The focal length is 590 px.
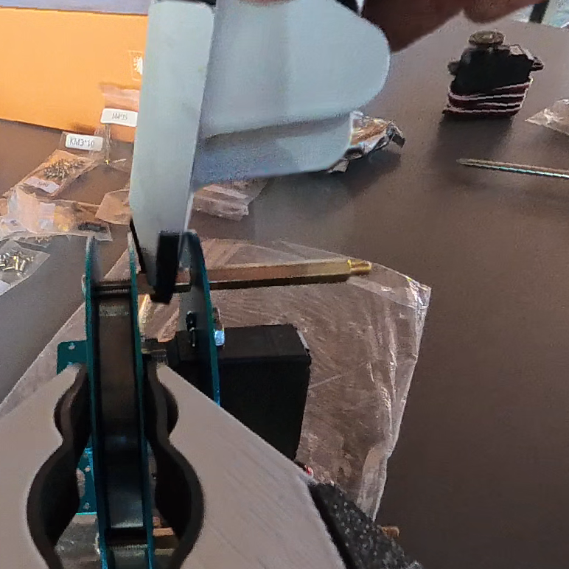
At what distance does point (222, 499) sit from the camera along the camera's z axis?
0.088m

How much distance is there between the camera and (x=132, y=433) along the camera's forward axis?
13.3 centimetres

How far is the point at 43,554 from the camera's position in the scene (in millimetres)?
70

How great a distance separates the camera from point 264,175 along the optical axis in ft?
0.644

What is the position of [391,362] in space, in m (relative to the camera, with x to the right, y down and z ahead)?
(0.047, 0.040, 0.301)

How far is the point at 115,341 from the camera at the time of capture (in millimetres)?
144

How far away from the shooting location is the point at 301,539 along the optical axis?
0.270ft

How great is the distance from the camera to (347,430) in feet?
0.873

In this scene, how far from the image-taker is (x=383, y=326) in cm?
32.0

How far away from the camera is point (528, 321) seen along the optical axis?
331 mm
